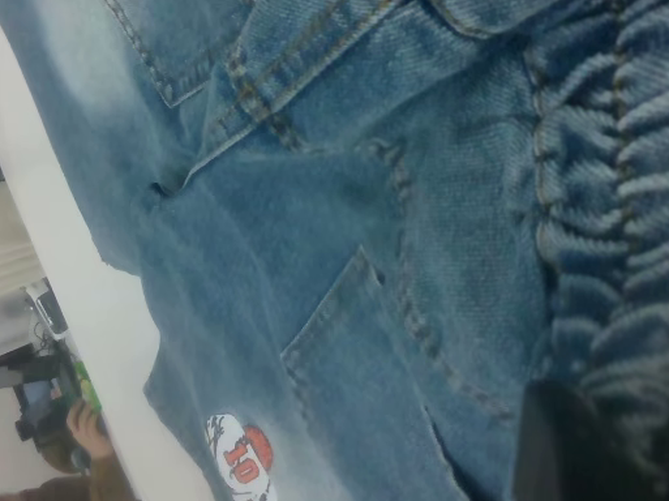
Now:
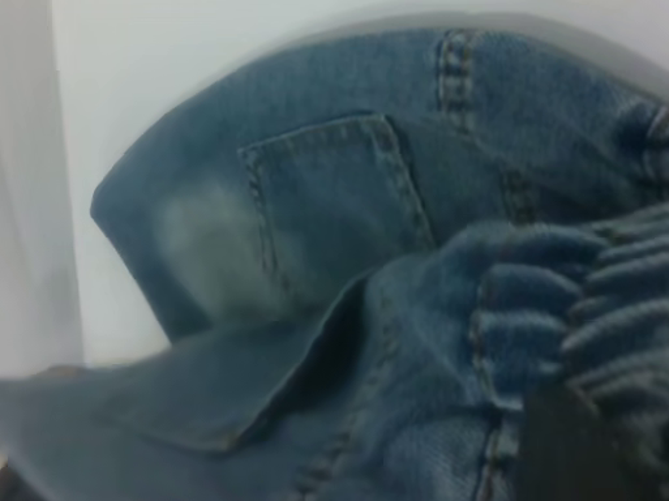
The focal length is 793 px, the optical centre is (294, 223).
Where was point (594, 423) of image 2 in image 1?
on the gripper
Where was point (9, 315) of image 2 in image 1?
out of view
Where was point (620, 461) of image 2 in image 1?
on the gripper
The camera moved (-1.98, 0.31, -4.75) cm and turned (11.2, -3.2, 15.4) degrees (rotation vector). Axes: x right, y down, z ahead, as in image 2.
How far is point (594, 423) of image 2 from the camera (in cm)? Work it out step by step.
Match in image 1: it moves with the camera, so can't triangulate
Depth by eye ≈ 10.8 cm
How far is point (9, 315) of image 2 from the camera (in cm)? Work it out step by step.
Match in image 1: out of view, so can't triangulate
Depth by eye ≈ 85.8 cm
